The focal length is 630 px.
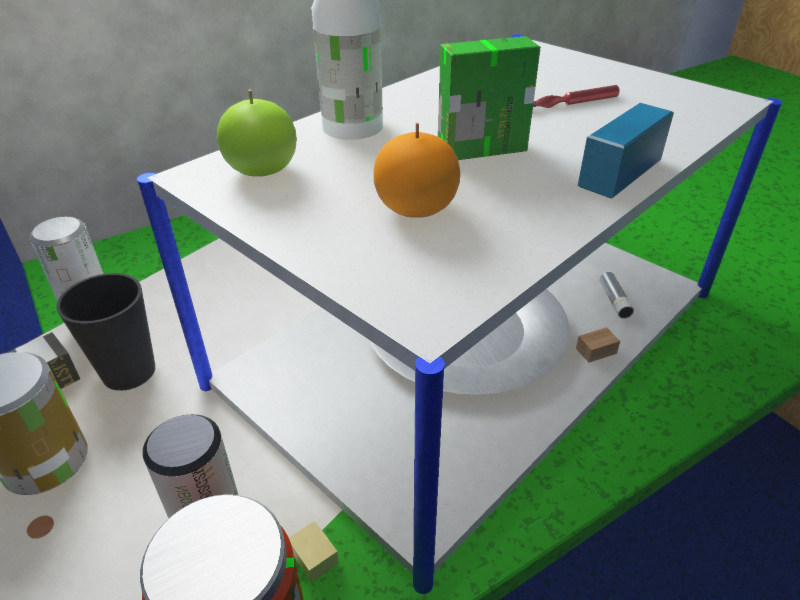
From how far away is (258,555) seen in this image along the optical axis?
1.181ft

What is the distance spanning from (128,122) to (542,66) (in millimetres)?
617

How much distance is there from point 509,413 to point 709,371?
0.765ft

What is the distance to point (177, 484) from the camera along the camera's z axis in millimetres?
427

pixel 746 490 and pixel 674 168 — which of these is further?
pixel 746 490

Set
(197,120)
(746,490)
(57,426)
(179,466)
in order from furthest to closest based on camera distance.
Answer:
(746,490)
(197,120)
(57,426)
(179,466)

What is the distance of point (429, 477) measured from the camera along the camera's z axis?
15.52 inches

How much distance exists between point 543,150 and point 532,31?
85.8 cm

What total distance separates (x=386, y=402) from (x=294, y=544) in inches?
6.63

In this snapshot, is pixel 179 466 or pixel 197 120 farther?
pixel 197 120

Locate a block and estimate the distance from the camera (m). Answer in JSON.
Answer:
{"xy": [624, 149], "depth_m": 0.450}

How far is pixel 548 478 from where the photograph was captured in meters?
0.569

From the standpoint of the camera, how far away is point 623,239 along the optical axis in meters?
0.867

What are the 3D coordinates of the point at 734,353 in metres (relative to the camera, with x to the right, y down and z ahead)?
(0.366, 0.058, 0.692)

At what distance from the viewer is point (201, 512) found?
1.252 ft

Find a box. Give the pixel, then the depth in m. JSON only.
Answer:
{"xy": [487, 95], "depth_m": 0.498}

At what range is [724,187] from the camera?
38.44 inches

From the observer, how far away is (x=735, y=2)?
3.224 metres

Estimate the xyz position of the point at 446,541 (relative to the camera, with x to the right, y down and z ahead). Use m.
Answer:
(0.037, 0.194, 0.508)
